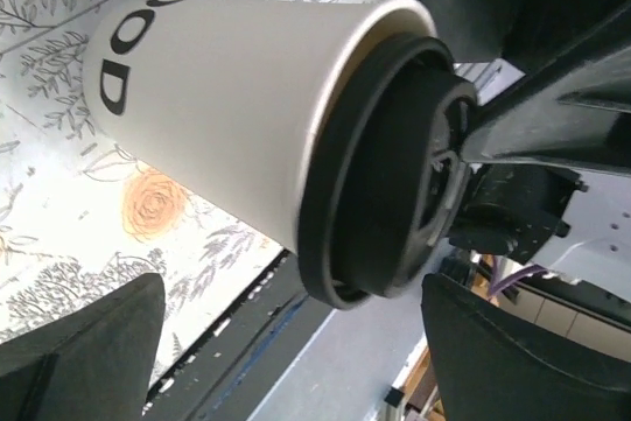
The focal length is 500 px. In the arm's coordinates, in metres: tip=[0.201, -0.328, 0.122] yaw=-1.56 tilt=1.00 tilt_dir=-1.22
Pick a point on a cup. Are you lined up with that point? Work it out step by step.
Cup: pixel (215, 74)
Where the gripper would land if lowered vertically: (73, 176)
Offset right in the picture ≈ 0.014 m
Offset up in the picture ≈ 0.051 m
Picture right, in the arm's axes = (cos(yaw), sin(yaw)) = (cos(-1.56), sin(-1.56)) = (0.011, -1.000)
Picture up, in the arm's axes = (-sin(yaw), cos(yaw)) = (1.000, 0.011)
Move = offset right · picture right + offset up · picture up = 0.014 · (0.011, -1.000) + 0.051 · (1.000, 0.011) = (0.051, -0.013) m
Goal = tip + move = (0.201, -0.328) + (0.051, -0.013) = (0.252, -0.341) m
Length of the move = √(0.051² + (-0.013)²) = 0.053 m
Lined up (within 0.02 m)? 0.053 ≥ 0.02, so no
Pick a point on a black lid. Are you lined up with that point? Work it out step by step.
Black lid: pixel (387, 173)
Where the gripper would land if lowered vertically: (73, 176)
Offset right in the picture ≈ 0.012 m
Offset up in the picture ≈ 0.036 m
Picture right, in the arm's axes = (cos(yaw), sin(yaw)) = (cos(-1.56), sin(-1.56)) = (0.011, -1.000)
Picture up, in the arm's axes = (-sin(yaw), cos(yaw)) = (1.000, 0.011)
Move = offset right · picture right + offset up · picture up = 0.012 · (0.011, -1.000) + 0.036 · (1.000, 0.011) = (0.036, -0.012) m
Goal = tip + move = (0.201, -0.328) + (0.036, -0.012) = (0.237, -0.340) m
Length of the move = √(0.036² + (-0.012)²) = 0.038 m
Lined up (within 0.02 m)? 0.038 ≥ 0.02, so no
